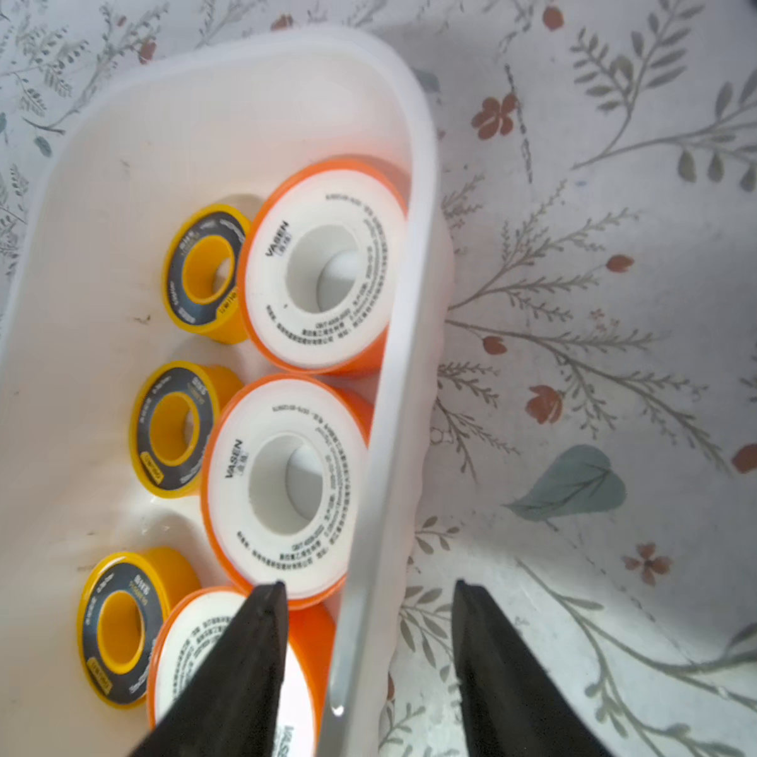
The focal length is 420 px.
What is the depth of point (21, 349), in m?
0.160
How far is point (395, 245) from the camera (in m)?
0.140
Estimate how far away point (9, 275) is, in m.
0.298
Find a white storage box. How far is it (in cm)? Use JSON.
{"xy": [214, 122], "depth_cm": 16.5}
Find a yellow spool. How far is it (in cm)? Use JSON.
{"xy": [205, 248], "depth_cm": 18.9}
